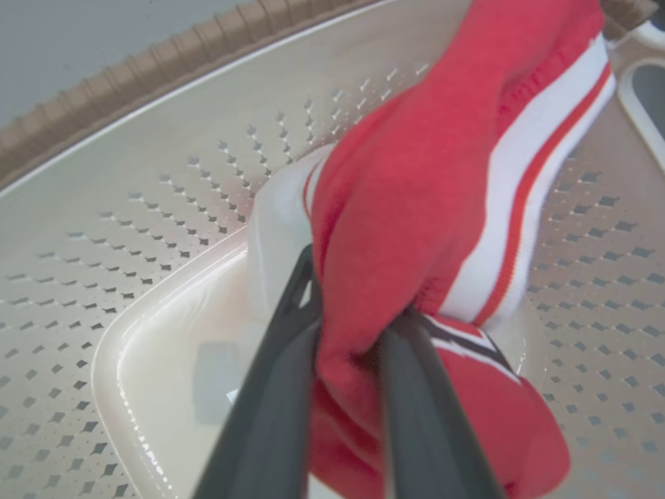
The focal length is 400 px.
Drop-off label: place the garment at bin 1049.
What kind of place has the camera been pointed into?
A light plastic basket with holes
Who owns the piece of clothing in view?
I can't tell who owns it from the photo.
distance pixel column 552, row 266 and the cream perforated basket @ column 78, row 98
0.21 metres
Along the camera's depth axis, how much farther is pixel column 223, row 139 than pixel column 191, row 101?
0.03 metres
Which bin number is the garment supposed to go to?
The garment should go to bin 1049.
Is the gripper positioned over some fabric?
Yes, its fingers are over a piece of fabric.
